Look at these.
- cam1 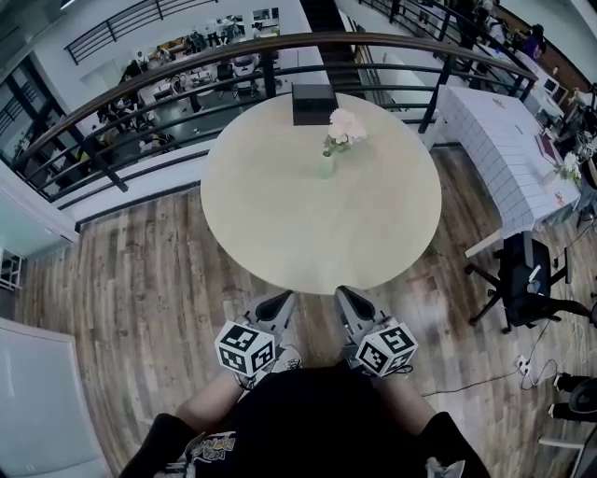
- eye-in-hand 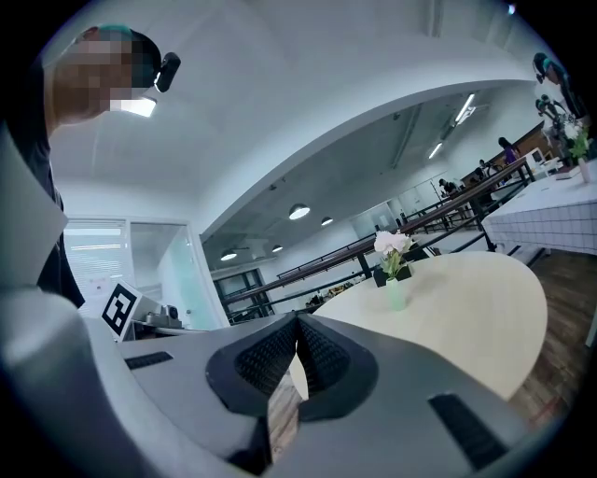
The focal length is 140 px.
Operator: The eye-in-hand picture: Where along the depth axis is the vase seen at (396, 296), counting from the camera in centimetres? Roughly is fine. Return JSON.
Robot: {"estimate_cm": 43}
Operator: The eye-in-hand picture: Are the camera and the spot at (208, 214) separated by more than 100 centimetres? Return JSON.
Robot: {"estimate": true}
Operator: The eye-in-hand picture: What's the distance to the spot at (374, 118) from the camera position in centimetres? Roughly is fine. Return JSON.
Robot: {"estimate_cm": 117}
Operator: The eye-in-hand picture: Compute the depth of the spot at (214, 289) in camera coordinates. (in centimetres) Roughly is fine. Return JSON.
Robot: {"estimate_cm": 185}
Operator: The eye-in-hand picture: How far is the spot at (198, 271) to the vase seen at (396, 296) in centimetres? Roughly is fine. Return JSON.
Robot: {"estimate_cm": 229}
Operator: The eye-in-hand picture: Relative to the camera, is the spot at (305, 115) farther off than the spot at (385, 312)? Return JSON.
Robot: {"estimate": true}
